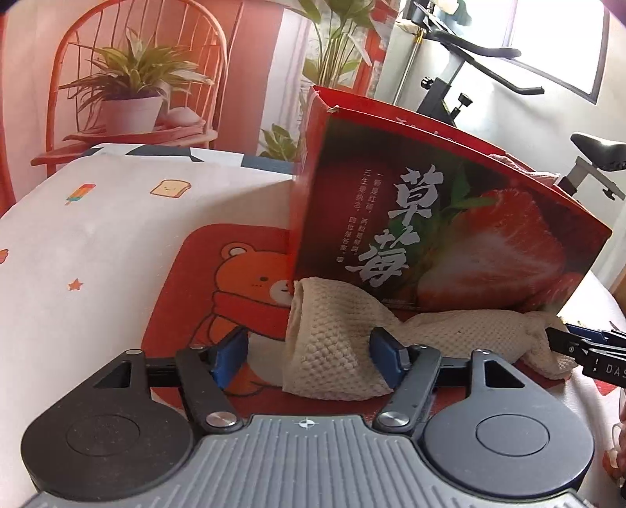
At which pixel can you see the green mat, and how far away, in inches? Green mat not found
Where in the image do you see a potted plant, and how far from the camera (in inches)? (133,102), 18.7 inches
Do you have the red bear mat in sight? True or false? True
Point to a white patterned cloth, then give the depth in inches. (78,250), 7.5 inches
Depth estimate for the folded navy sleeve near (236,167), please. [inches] Not visible
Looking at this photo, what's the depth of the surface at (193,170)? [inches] 13.6 inches
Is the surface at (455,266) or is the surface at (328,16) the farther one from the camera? The surface at (328,16)
